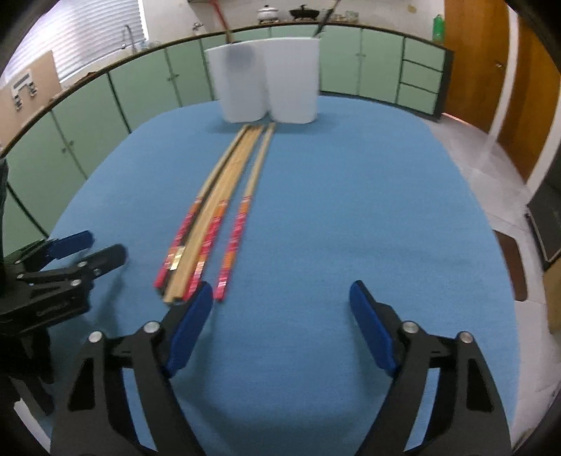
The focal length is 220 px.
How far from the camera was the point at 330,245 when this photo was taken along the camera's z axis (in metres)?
0.152

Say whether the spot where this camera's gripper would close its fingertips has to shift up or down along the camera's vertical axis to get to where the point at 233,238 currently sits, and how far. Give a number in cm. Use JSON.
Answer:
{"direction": "up", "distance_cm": 3.0}

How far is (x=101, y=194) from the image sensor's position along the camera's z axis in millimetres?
222

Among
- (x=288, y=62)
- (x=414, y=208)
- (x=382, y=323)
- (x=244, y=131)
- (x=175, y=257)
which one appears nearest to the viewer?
(x=382, y=323)

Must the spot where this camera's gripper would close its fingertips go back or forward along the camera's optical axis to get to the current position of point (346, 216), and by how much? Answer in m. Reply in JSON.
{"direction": "forward", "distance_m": 0.038}

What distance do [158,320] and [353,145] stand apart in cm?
26.3

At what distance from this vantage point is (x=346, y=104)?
32.1 cm

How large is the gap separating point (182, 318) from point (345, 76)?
210.7cm

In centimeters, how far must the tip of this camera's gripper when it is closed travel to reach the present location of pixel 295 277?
1.3

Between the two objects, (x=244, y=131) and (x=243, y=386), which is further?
(x=244, y=131)

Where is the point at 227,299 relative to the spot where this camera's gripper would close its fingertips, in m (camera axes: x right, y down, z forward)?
(-0.036, 0.008, 0.003)

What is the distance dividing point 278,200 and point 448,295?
15.9 cm

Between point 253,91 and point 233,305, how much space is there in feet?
0.890

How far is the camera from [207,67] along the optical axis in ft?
4.761

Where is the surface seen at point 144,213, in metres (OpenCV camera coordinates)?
(-0.139, -0.017, 0.187)

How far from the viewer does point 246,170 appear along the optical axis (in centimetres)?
21.3

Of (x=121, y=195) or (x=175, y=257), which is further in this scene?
(x=121, y=195)

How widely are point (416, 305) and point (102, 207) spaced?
1.112 ft

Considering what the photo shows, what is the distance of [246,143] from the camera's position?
239 millimetres

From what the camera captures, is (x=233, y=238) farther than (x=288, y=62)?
No

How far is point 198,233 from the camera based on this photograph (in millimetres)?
161

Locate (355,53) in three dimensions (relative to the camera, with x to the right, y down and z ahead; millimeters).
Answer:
(628, -1504, 1297)

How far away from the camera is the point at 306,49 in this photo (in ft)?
0.618

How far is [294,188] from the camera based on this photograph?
0.625 ft

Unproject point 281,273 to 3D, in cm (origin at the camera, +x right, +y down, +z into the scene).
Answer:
(0.0, 2.9, 14.1)

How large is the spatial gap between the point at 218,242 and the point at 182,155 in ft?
0.526

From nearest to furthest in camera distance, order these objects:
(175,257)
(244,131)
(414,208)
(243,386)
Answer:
(243,386) < (175,257) < (414,208) < (244,131)
